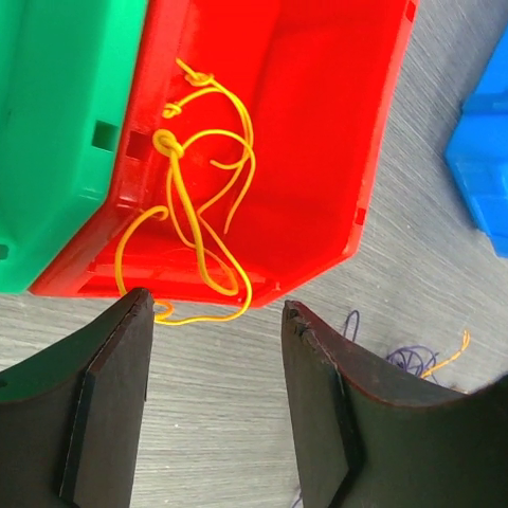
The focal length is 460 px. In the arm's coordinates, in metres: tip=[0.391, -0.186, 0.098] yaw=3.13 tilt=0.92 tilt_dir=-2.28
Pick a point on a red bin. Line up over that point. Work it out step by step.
Red bin: at (305, 55)
Where the gripper would land: (154, 286)
Gap right in the image ≈ 0.094 m
Gap up in the image ≈ 0.097 m
Image right, in the arm's axes = (cos(yaw), sin(yaw)) = (cos(3.13), sin(3.13)) = (-1.000, 0.012)
Image up, in the arm's axes = (-sin(yaw), cos(yaw)) = (-0.012, -1.000)
Move = gap right * image right + gap up * image up = 0.094 * (-1.000, 0.012) + 0.097 * (-0.012, -1.000) = (-0.095, -0.096) m
New position = tip + move = (0.391, -0.186) + (-0.095, -0.096) = (0.296, -0.282) m
Length of the move = sqrt((-0.095)^2 + (-0.096)^2) = 0.135 m
Lined up before moving (within 0.02 m)? 0.135 >= 0.02, so no
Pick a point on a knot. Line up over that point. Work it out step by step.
Knot: at (167, 145)
Where the gripper would land: (154, 286)
Gap right in the image ≈ -0.019 m (as if seen from straight overhead; perspective puts the point's pixel right of the landing spot)
Gap up in the image ≈ 0.052 m
Image right, in the arm's axes = (cos(yaw), sin(yaw)) = (cos(3.13), sin(3.13)) = (-1.000, 0.012)
Image up, in the arm's axes = (-sin(yaw), cos(yaw)) = (-0.012, -1.000)
Move = gap right * image right + gap up * image up = -0.019 * (-1.000, 0.012) + 0.052 * (-0.012, -1.000) = (0.018, -0.052) m
New position = tip + move = (0.391, -0.186) + (0.018, -0.052) = (0.409, -0.238) m
Length of the move = sqrt(0.018^2 + (-0.052)^2) = 0.055 m
Lined up before moving (within 0.02 m)? 0.055 >= 0.02, so no
